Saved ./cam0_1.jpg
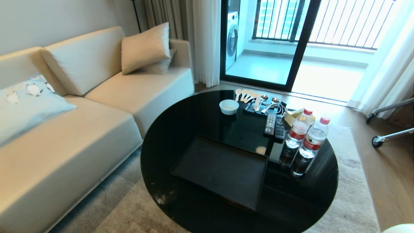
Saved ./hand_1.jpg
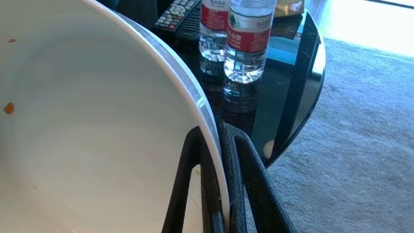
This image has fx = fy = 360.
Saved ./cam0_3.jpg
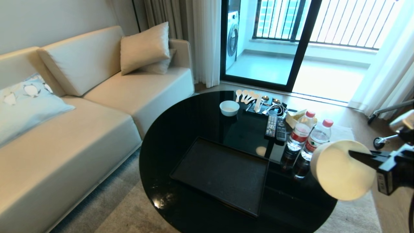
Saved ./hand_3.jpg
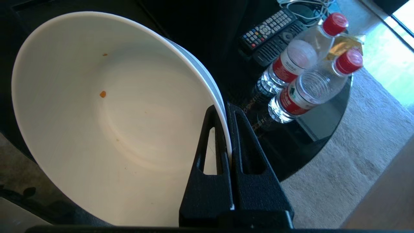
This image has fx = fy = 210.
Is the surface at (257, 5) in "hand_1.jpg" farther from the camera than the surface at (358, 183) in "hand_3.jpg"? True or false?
false
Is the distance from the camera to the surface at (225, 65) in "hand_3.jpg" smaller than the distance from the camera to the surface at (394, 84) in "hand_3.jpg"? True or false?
true
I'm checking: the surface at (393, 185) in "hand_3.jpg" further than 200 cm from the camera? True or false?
false
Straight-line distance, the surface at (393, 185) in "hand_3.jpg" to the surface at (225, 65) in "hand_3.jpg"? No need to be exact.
around 104 cm
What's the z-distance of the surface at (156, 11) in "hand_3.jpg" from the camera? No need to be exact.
around 51 cm
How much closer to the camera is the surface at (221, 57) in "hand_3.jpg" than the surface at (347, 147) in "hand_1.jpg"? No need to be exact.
61 cm
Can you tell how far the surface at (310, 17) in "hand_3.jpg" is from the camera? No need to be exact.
around 57 cm
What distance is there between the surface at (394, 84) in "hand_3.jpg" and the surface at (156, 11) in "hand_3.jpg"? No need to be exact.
around 139 cm
